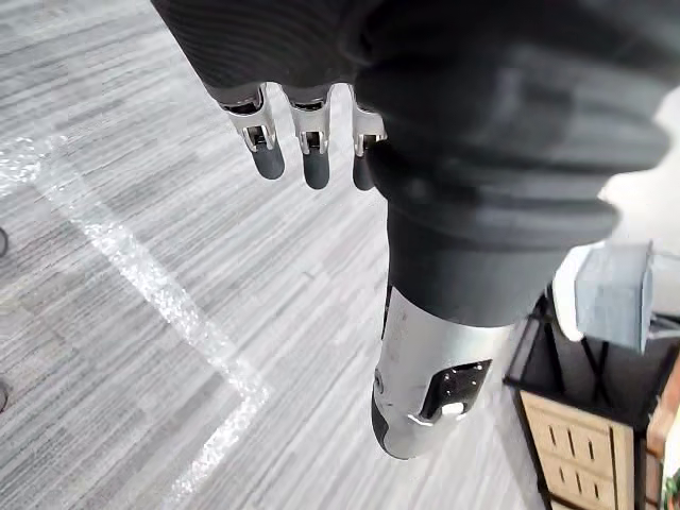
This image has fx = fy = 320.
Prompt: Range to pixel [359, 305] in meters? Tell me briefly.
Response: That's 0.938 metres.

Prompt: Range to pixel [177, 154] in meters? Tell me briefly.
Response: That's 0.595 metres.

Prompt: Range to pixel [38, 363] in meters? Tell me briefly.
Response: That's 0.463 metres.

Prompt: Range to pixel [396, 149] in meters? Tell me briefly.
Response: That's 0.063 metres.

